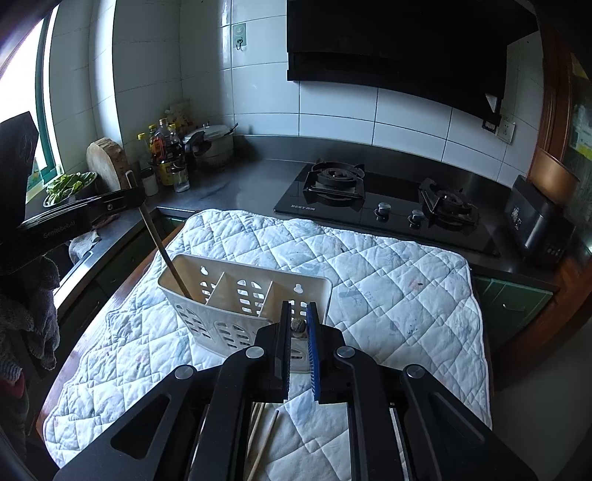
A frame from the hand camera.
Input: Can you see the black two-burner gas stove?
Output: Yep.
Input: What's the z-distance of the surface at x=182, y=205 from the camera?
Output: 27.5 inches.
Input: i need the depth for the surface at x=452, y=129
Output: 26.8 inches.
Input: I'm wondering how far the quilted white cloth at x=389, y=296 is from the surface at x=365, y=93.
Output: 31.5 inches.
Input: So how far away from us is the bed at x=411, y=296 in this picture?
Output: Bed not found.
